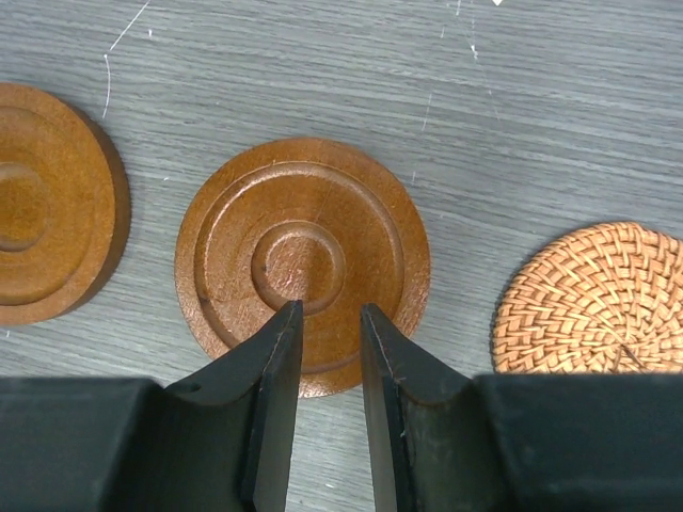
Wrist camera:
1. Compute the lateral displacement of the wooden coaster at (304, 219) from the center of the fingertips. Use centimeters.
1.1cm left
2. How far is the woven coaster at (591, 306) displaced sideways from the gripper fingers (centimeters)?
10.6cm right
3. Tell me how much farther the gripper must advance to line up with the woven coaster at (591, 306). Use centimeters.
1.1cm
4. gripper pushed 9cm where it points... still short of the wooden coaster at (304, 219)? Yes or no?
no
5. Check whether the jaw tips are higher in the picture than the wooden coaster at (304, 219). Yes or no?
no
